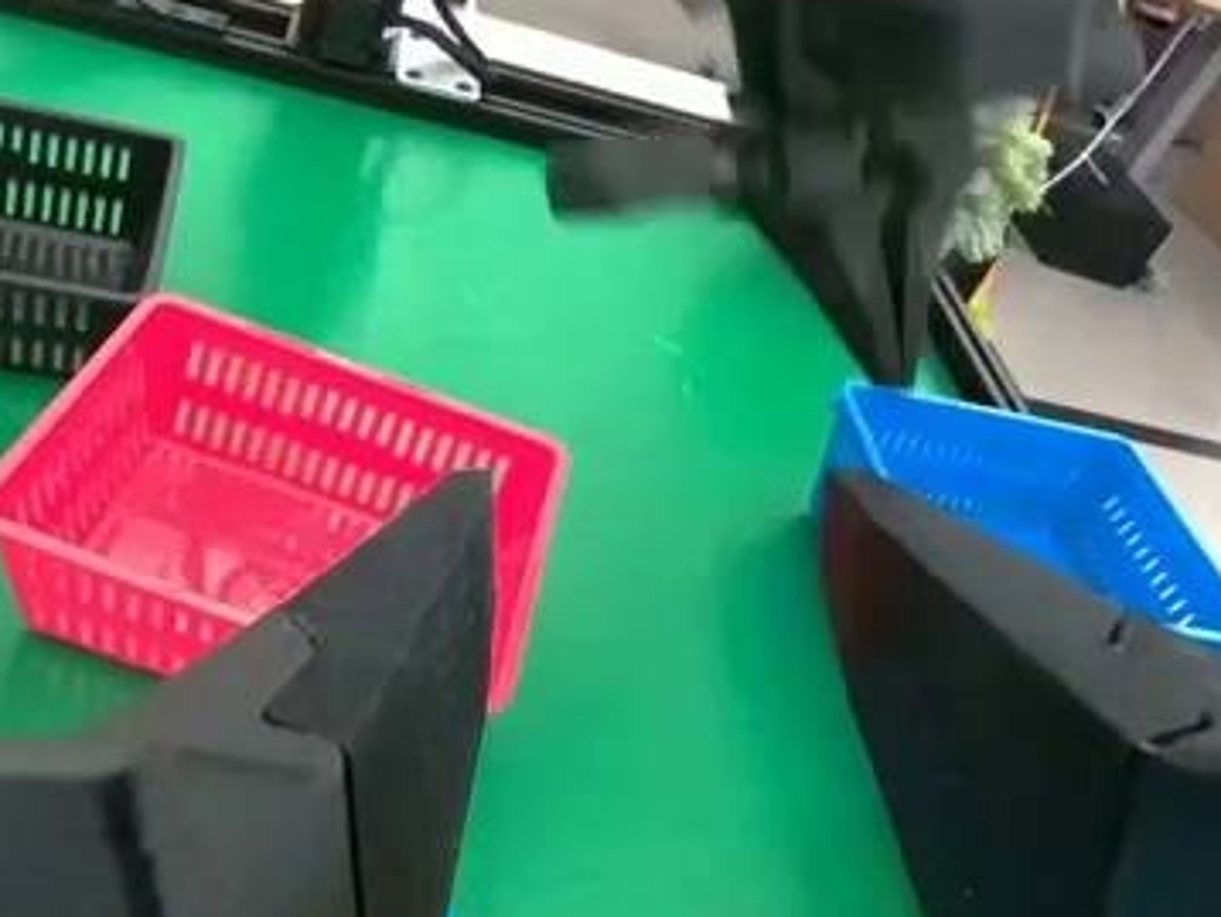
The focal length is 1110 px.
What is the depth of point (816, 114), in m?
0.31
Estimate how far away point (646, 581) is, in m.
0.42
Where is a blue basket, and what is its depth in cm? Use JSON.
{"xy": [1041, 482], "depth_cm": 49.8}
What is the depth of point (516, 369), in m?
0.49
